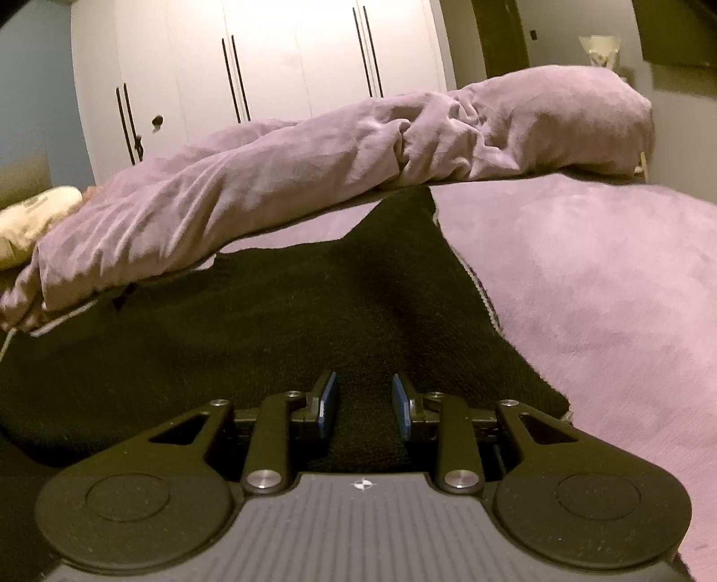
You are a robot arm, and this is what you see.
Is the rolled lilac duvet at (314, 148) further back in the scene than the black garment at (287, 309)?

yes

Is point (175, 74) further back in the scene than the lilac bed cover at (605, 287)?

yes

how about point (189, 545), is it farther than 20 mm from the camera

yes

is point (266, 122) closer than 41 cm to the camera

no

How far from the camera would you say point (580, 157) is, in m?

approximately 0.382 m

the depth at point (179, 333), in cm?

approximately 19.7 cm

